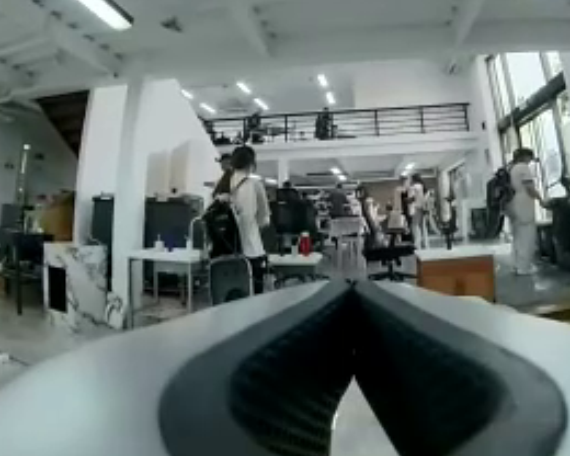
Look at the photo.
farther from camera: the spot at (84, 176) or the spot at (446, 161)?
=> The spot at (446, 161)
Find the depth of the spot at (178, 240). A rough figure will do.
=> ~356 centimeters
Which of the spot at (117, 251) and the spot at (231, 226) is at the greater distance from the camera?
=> The spot at (117, 251)
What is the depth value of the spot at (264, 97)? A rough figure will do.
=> ~597 centimeters
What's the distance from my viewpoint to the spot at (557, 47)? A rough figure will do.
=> ~228 centimeters
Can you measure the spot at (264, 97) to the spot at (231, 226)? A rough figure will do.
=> ~420 centimeters
